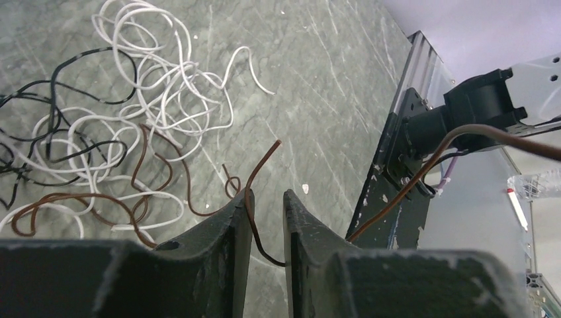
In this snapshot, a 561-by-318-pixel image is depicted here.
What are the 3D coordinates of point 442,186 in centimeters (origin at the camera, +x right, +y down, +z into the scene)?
(26.7, 4.2, 46.7)

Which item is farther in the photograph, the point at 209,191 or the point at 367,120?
the point at 367,120

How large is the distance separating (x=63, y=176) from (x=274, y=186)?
0.539ft

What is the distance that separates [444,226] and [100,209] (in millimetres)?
467

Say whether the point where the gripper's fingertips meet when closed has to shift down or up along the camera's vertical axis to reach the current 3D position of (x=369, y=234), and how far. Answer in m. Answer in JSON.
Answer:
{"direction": "down", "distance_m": 0.069}

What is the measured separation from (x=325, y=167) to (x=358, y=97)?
0.449ft

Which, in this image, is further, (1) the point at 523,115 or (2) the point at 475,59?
(2) the point at 475,59

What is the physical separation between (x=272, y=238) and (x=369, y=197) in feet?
0.509

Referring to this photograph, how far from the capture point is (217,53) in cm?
27.6

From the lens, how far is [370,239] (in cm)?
33.4

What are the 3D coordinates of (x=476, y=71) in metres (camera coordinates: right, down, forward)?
(0.421, -0.191, 0.604)

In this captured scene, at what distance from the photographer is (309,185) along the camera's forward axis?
30.4 cm

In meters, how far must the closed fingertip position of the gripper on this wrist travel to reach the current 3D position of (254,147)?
0.130

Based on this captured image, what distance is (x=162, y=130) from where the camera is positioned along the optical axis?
0.739 feet

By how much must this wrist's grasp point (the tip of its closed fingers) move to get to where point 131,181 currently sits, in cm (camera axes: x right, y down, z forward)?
(-9.8, -0.3, 5.2)

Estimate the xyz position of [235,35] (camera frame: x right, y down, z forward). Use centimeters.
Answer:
(-4.6, -13.0, 29.6)

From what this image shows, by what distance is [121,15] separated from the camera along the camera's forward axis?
0.229m

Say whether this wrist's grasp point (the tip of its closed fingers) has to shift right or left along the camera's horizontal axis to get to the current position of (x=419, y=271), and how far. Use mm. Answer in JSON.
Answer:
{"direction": "right", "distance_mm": 22}

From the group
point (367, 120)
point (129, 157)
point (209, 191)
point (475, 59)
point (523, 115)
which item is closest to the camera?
point (129, 157)

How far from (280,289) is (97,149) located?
185 mm

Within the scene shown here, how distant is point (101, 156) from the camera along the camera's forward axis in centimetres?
19.6

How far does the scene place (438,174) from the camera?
18.43 inches

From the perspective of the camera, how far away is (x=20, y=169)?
0.555 feet

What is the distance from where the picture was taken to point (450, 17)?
0.555 metres

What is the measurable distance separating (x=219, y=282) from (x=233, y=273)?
0.021 metres

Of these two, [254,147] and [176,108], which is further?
[254,147]

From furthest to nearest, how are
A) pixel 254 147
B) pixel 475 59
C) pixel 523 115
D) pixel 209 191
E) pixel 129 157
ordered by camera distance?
pixel 475 59, pixel 523 115, pixel 254 147, pixel 209 191, pixel 129 157
